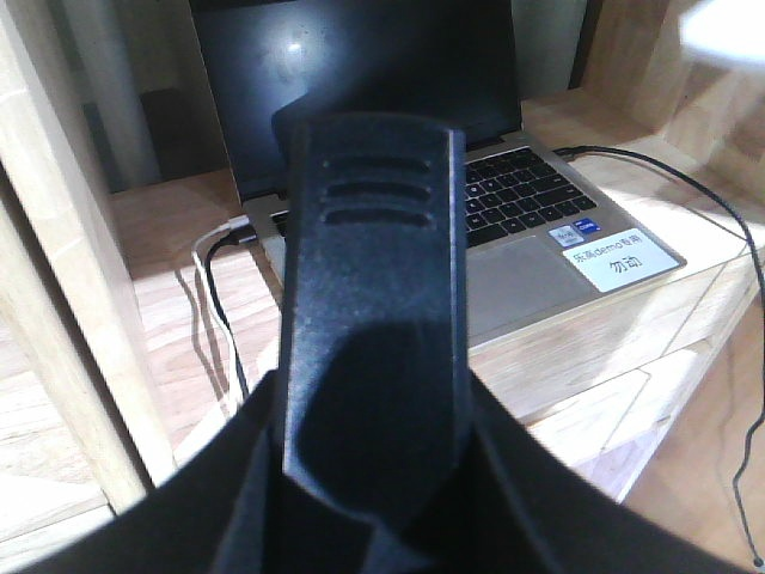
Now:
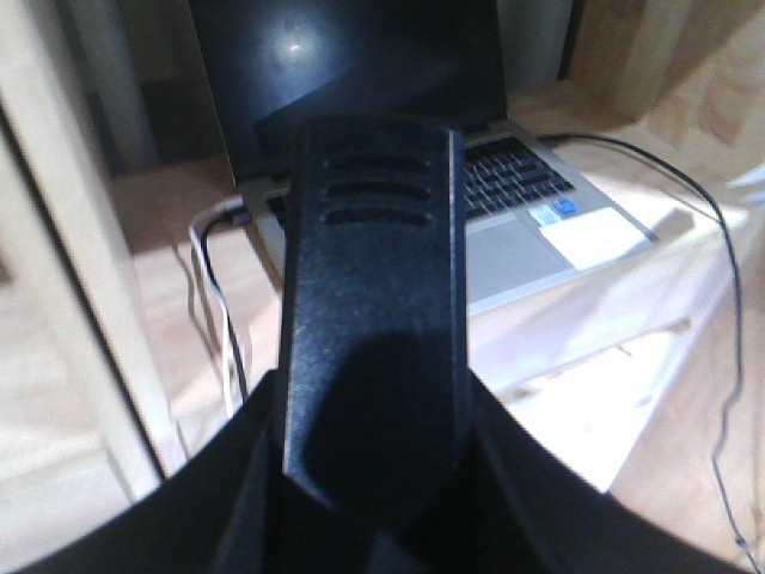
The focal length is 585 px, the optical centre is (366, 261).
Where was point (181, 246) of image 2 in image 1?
[184, 270]
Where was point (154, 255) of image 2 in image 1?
[156, 280]
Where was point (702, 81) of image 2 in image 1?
[726, 92]
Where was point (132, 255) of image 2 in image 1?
[131, 280]
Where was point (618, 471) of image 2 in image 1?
[630, 489]
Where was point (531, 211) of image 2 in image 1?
[551, 230]
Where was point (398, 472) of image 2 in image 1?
moved
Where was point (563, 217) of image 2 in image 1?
[584, 236]
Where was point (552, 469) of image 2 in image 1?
on the gripper
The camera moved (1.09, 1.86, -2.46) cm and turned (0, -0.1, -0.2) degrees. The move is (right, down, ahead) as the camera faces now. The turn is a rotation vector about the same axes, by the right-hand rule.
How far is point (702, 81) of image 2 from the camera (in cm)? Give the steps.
Match in image 1: (726, 92)
Lens distortion: small
Corrected for the turn = (726, 92) rotated by (0, 0.1, 0.2) degrees = (728, 93)
Shift in x = 728 - 702 = 26 px
Pixels from centre = 728 - 366 = 362 px
Depth = (focal length * move right - pixels from centre * move ahead) / shift = (585 * 1.09 - 362 * (-2.46)) / 26 = (637.65 - (-890.52)) / 26 = 1528.17 / 26 = 58.8 cm
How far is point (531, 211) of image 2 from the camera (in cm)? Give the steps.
Match in image 1: (551, 230)
Lens distortion: small
Corrected for the turn = (551, 230) rotated by (0, 0.1, 0.2) degrees = (552, 231)
Shift in x = 552 - 531 = 21 px
Pixels from centre = 552 - 366 = 186 px
Depth = (focal length * move right - pixels from centre * move ahead) / shift = (585 * 1.09 - 186 * (-2.46)) / 21 = (637.65 - (-457.56)) / 21 = 1095.21 / 21 = 52.2 cm
